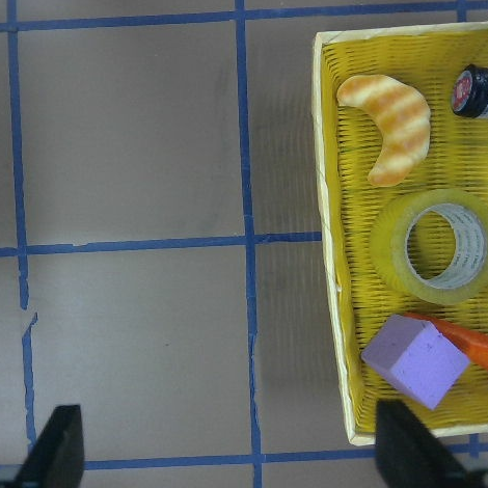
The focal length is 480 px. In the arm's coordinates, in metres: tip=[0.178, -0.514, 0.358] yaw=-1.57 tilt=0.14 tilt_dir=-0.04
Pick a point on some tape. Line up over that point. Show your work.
Tape: pixel (470, 270)
Going straight down, the gripper lands at: (203, 306)
Gap right in the picture ≈ 0.261 m
Gap up in the picture ≈ 0.035 m
Picture right, in the arm's axes = (cos(yaw), sin(yaw)) = (cos(-1.57), sin(-1.57)) = (0.001, -1.000)
Picture up, in the arm's axes = (-sin(yaw), cos(yaw)) = (1.000, 0.001)
Move = gap right · picture right + gap up · picture up = 0.261 · (0.001, -1.000) + 0.035 · (1.000, 0.001) = (0.035, -0.261) m
Goal = tip + move = (0.178, -0.514) + (0.035, -0.261) = (0.213, -0.775) m
Distance to move = √(0.035² + (-0.261)²) = 0.263 m
Lined up to begin with (within 0.02 m)? 0.263 ≥ 0.02, so no
